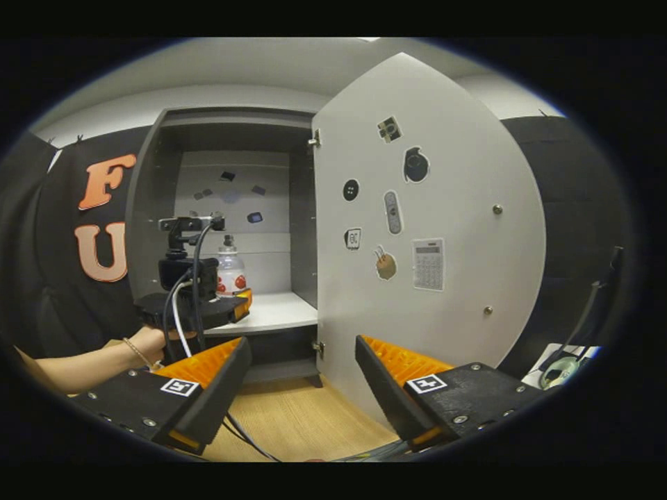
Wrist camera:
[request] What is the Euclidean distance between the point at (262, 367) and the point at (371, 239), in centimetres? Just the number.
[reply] 52.0
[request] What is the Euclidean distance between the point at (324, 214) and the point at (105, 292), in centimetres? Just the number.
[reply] 95.4
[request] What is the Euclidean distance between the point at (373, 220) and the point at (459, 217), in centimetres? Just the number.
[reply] 13.4
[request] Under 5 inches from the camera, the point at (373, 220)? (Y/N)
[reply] N
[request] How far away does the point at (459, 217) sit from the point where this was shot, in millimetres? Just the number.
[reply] 191
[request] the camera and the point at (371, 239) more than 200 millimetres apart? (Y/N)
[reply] Y
